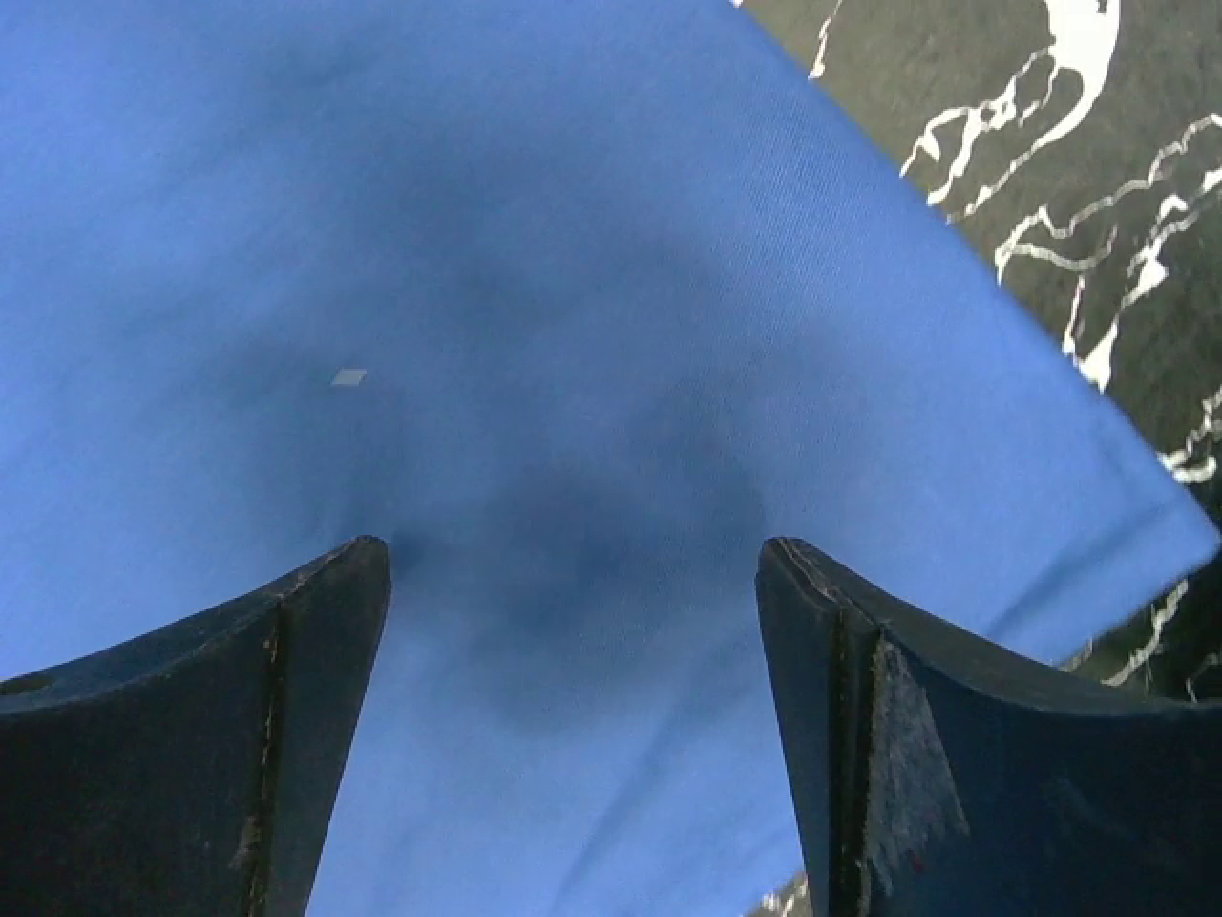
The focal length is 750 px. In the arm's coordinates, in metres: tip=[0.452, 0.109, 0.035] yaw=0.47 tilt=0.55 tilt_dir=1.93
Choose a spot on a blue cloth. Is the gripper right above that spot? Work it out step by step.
Blue cloth: pixel (659, 325)
Where the gripper would land: (569, 528)
Gap right in the picture ≈ 0.017 m
Gap up in the picture ≈ 0.043 m
Picture right, in the arm's axes = (cos(yaw), sin(yaw)) = (cos(0.47), sin(0.47)) = (0.892, 0.453)
Picture up, in the arm's axes = (-sin(yaw), cos(yaw)) = (-0.453, 0.892)
Move = gap right × picture right + gap up × picture up = 0.017 × (0.892, 0.453) + 0.043 × (-0.453, 0.892) = (-0.004, 0.046) m
Target = tip + move = (0.452, 0.109) + (-0.004, 0.046) = (0.448, 0.155) m
Length of the move = √((-0.004)² + 0.046²) = 0.046 m
Lined up (within 0.02 m)? 0.046 ≥ 0.02, so no
